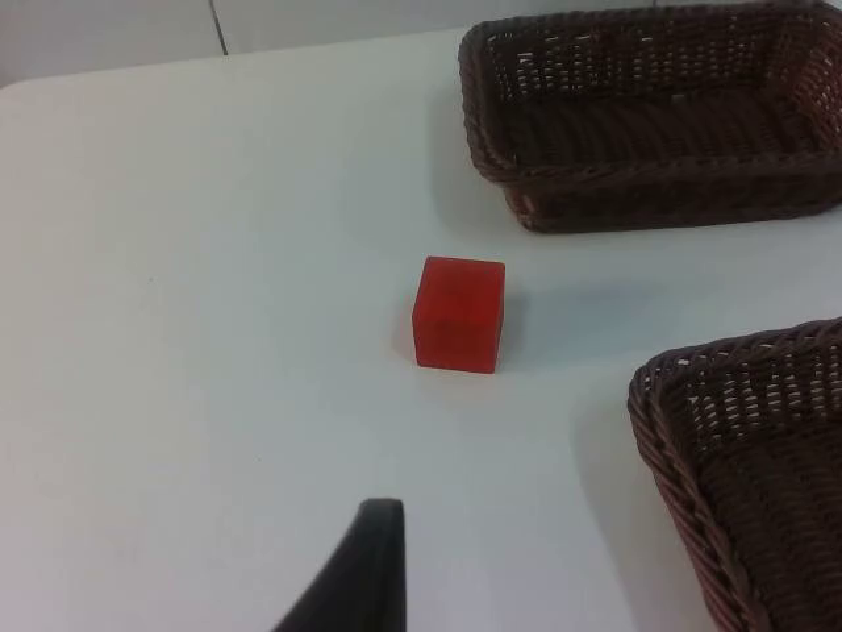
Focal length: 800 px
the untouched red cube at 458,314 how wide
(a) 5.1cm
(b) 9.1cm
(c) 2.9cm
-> a
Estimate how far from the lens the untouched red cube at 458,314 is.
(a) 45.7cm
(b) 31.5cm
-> a
